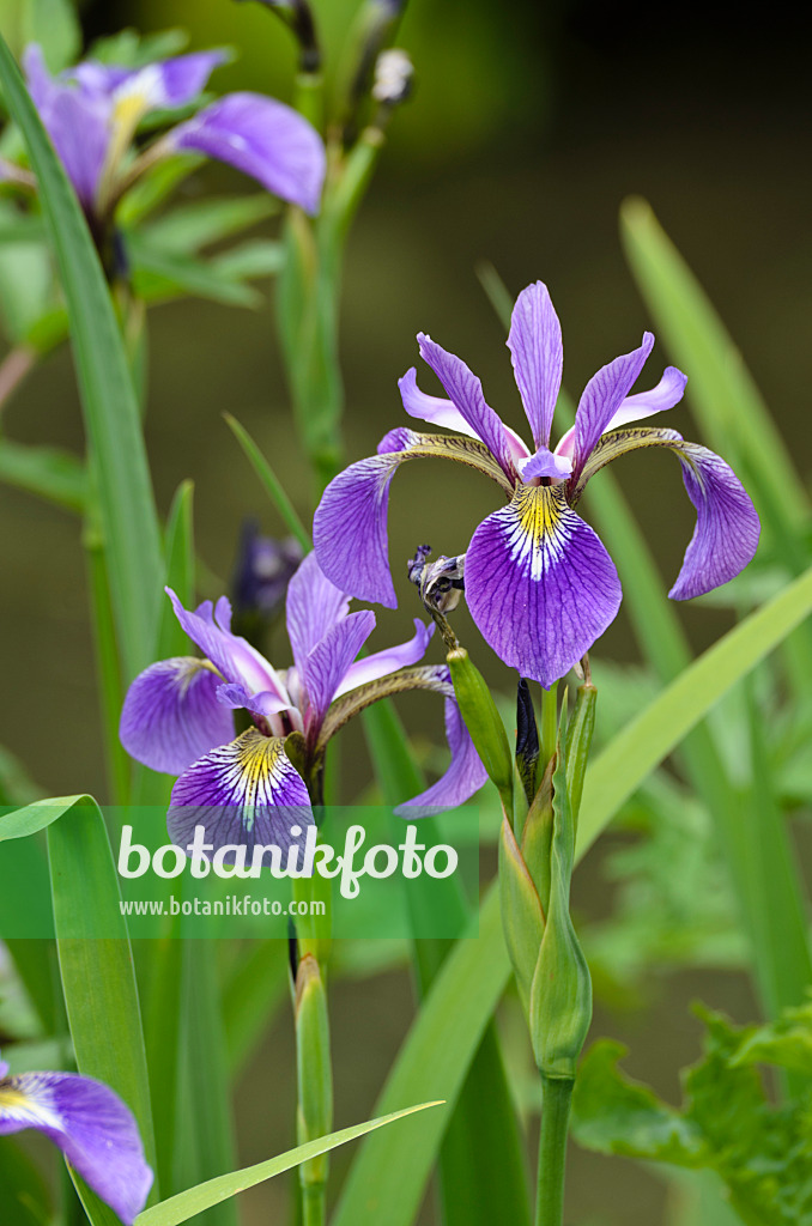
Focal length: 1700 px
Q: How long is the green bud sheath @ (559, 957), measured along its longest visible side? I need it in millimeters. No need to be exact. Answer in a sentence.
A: I'd guess 60 mm.
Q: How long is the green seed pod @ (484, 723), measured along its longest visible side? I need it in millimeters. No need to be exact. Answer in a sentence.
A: I'd guess 32 mm.
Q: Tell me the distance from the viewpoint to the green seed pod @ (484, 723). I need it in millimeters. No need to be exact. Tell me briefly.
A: 301 mm from the camera.
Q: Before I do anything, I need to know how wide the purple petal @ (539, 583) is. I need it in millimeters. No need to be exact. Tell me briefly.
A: Something like 25 mm.
